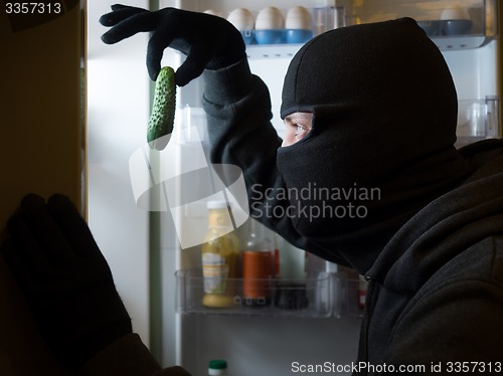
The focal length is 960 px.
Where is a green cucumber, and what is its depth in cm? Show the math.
Location: (162, 110)
Endpoints: (157, 149), (168, 66)
Apparent span = √((168 - 157)² + (149 - 66)²) = 84 px
Actual span ≈ 10.1 cm
Depth = focal length × actual span / apparent span = 960 × 10.1 / 84 = 115.4 cm
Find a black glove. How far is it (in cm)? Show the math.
Location: (178, 36)
Endpoints: (100, 20), (244, 53)
Apparent span = √((244 - 100)² + (53 - 20)²) = 148 px
Actual span ≈ 19.6 cm
Depth = focal length × actual span / apparent span = 960 × 19.6 / 148 = 127.1 cm
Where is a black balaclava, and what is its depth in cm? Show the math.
Location: (368, 137)
Endpoints: (346, 259), (390, 22)
Apparent span = √((390 - 346)² + (259 - 22)²) = 241 px
Actual span ≈ 32.7 cm
Depth = focal length × actual span / apparent span = 960 × 32.7 / 241 = 130.3 cm
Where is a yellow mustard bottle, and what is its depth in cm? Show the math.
Location: (219, 257)
Endpoints: (219, 307), (220, 201)
Apparent span = √((220 - 219)² + (307 - 201)²) = 106 px
Actual span ≈ 18.2 cm
Depth = focal length × actual span / apparent span = 960 × 18.2 / 106 = 164.8 cm
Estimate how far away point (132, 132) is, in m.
1.434
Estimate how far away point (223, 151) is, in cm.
153.2
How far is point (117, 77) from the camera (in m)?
1.416
